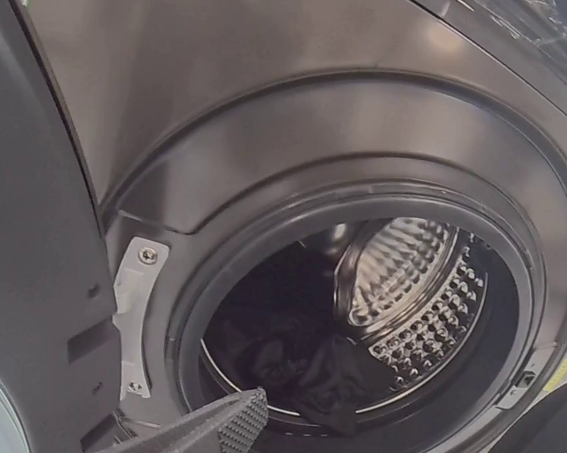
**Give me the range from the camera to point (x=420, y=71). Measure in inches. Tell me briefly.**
7 in, roughly.

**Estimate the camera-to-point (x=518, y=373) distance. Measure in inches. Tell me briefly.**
Around 12 in.

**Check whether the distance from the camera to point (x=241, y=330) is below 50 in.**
Yes

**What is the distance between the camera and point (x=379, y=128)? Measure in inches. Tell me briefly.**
Looks like 8 in.

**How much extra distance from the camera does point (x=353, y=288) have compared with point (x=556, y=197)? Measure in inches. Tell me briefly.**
Point (x=353, y=288) is farther by 14 in.

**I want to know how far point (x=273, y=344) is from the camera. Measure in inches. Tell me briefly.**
19 in from the camera.

